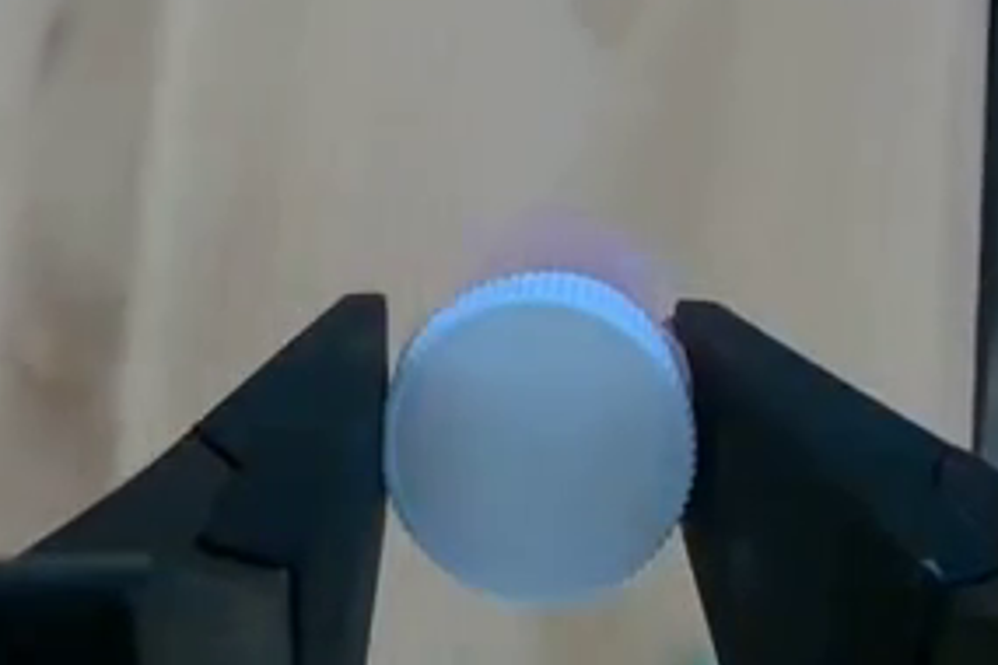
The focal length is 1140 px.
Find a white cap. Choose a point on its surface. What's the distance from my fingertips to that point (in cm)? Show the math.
Where the fingertips would meet: pixel (542, 362), depth ≈ 11.0 cm
White cap: pixel (541, 442), depth ≈ 9.4 cm
Forward = object depth - fingertip depth = 9.4 - 11.0 = -1.6 cm
Right of the fingertips ≈ -0.1 cm
Down from the fingertips ≈ 0.4 cm
Straight-line distance = sqrt(forward^2 + right^2 + down^2) = sqrt((-1.6)^2 + (-0.1)^2 + 0.4^2) = 1.7 cm
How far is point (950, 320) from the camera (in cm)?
27.0
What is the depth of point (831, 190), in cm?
26.9
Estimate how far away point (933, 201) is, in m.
0.272
